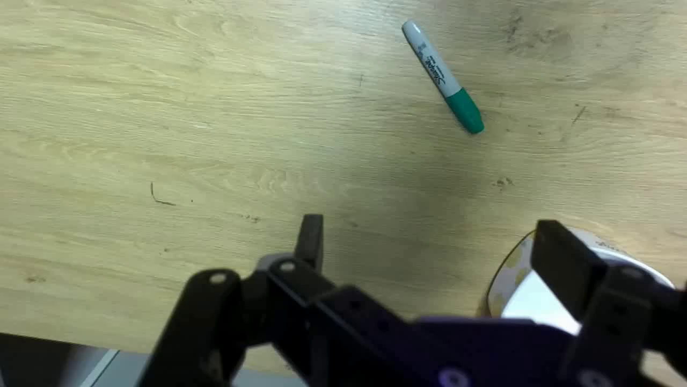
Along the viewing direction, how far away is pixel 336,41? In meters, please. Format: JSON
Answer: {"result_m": 0.407}
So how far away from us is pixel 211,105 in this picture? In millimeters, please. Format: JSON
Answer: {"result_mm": 439}
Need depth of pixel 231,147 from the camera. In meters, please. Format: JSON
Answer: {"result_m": 0.456}
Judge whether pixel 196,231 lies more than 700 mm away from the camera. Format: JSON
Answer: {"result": false}
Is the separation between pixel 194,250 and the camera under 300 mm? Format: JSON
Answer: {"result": false}
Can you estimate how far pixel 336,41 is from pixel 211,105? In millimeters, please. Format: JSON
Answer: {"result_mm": 155}
